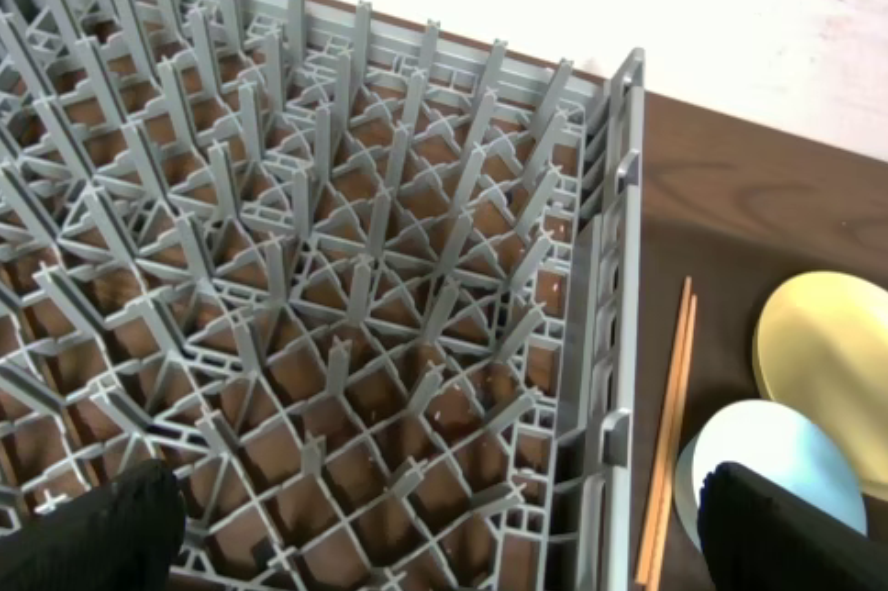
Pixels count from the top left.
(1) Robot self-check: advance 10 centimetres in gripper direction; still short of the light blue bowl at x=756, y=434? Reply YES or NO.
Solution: YES.
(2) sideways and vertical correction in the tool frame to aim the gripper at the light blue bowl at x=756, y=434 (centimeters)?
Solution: right 21.9 and down 19.5
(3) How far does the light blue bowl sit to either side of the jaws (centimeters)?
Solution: right 21.9
